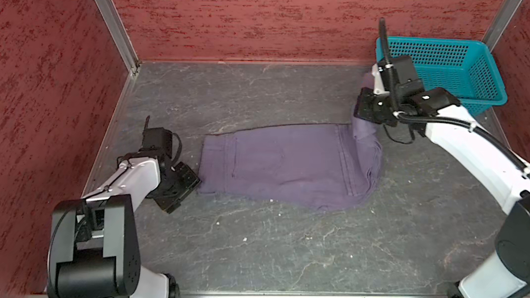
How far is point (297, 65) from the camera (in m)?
1.248
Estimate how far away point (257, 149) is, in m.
1.008
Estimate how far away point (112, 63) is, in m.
1.149
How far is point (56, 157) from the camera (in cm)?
86.9
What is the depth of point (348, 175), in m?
0.962
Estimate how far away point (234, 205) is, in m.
0.917
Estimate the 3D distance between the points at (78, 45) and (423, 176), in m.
0.989
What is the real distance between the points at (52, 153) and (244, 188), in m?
0.464
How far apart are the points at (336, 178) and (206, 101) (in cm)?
47.7
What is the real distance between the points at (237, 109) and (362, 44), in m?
0.466
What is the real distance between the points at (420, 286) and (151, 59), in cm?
106.3
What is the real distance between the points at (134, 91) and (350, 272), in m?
0.837
